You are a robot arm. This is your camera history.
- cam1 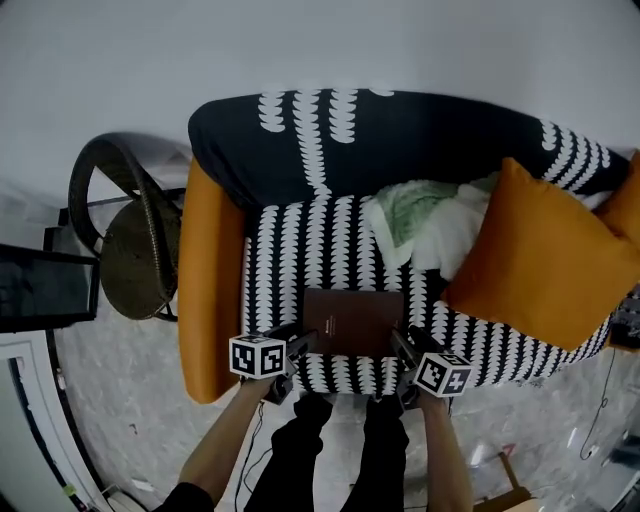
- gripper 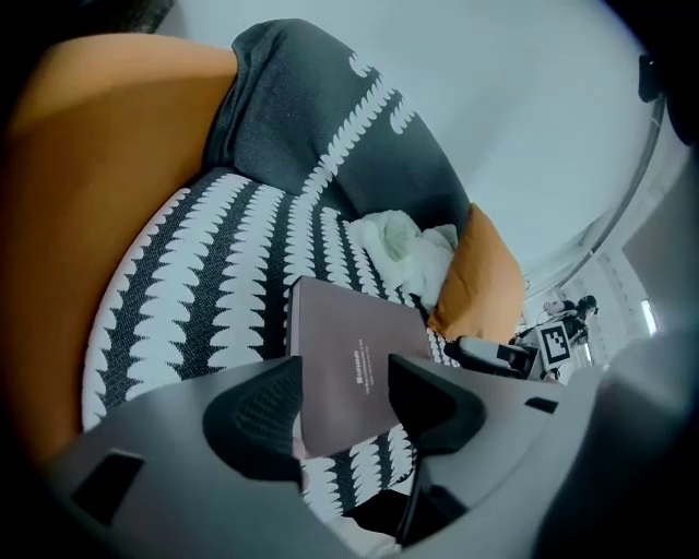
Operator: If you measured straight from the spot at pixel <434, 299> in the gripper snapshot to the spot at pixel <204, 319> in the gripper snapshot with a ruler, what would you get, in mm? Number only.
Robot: 456
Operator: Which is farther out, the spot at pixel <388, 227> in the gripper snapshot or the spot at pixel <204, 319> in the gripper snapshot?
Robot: spot at pixel <388, 227> in the gripper snapshot
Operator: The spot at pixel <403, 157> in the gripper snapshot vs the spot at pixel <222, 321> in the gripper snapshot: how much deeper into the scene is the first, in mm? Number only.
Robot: 187
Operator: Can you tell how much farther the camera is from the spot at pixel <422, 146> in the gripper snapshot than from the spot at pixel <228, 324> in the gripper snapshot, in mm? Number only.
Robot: 177
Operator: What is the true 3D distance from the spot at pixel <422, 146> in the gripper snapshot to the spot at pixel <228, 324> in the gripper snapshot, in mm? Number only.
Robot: 485
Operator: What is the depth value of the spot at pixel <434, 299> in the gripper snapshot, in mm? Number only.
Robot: 405
